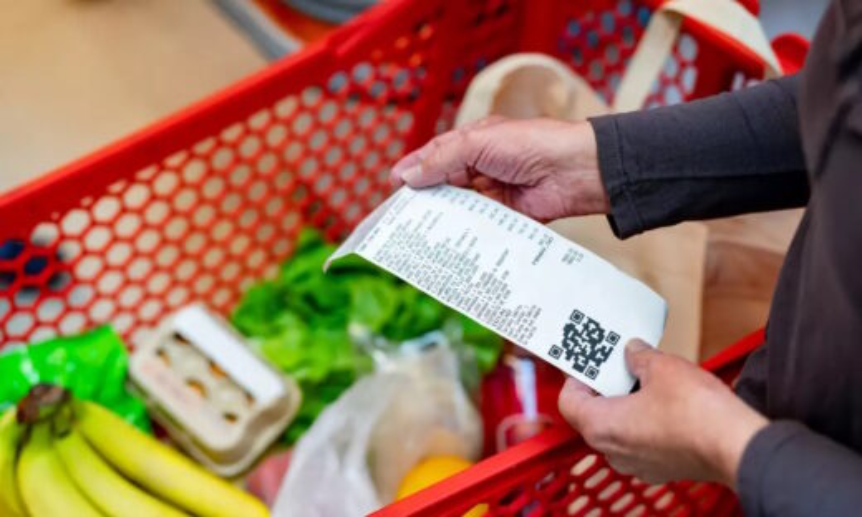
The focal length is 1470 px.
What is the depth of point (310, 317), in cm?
124.8
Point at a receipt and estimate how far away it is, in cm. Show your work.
Location: (514, 279)
Endpoints: (372, 212), (653, 345)
Size in the image = sqrt((653 - 372)**2 + (345 - 212)**2) = 311 px
Actual size ~ 18.9 cm
Distance = focal length * actual size / size in the image = 1470 * 18.9 / 311 = 89.3 cm
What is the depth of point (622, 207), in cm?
92.8
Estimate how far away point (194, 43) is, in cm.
161.7
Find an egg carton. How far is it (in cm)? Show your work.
Location: (213, 390)
Endpoints: (154, 333), (267, 446)
Size in the image = sqrt((267 - 154)**2 + (446 - 333)**2) = 160 px
Actual size ~ 12.4 cm
Distance = focal length * actual size / size in the image = 1470 * 12.4 / 160 = 113.9 cm
